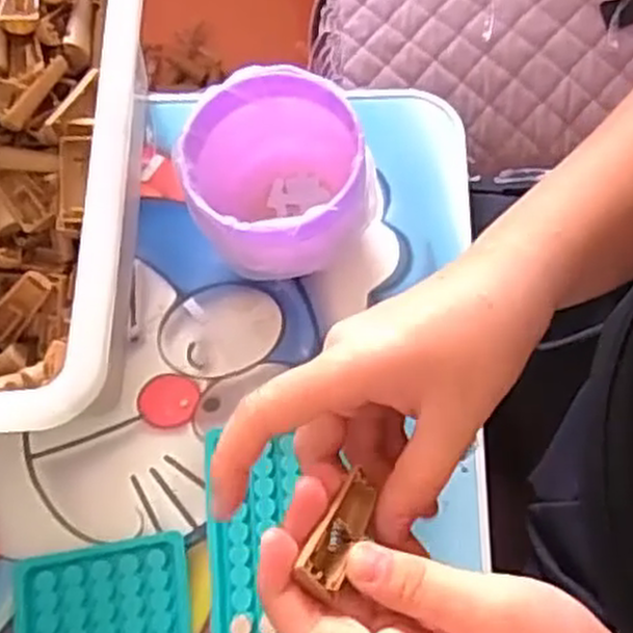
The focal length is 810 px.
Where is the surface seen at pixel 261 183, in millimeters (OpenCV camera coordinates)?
(-36, -92, 555)

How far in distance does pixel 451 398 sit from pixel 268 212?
284mm

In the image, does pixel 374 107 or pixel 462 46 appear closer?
pixel 374 107

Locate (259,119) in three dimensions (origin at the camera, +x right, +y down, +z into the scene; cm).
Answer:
(-3.6, -13.1, 53.4)

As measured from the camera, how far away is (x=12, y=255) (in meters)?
0.485

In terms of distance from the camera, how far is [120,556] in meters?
0.481

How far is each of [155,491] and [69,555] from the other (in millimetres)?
57

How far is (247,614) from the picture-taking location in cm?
43.7

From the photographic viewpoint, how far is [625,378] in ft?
1.362

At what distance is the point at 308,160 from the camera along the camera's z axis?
0.559m

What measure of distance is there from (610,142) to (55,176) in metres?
0.308

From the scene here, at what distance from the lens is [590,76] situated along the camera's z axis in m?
0.652

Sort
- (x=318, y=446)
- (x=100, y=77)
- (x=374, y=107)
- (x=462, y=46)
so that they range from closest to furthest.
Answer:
1. (x=318, y=446)
2. (x=100, y=77)
3. (x=374, y=107)
4. (x=462, y=46)

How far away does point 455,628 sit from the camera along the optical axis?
0.900 feet

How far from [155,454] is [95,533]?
0.056 meters

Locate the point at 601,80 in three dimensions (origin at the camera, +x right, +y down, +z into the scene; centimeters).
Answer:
(24.1, -20.0, 65.1)

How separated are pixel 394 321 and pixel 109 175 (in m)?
0.212

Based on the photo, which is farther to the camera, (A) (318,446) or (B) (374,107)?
(B) (374,107)

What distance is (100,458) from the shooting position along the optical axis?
511 mm

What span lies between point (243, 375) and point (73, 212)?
0.143m

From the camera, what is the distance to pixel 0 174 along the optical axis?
1.596 feet

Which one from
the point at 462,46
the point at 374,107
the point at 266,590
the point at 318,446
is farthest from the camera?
the point at 462,46

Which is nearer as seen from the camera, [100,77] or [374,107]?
[100,77]
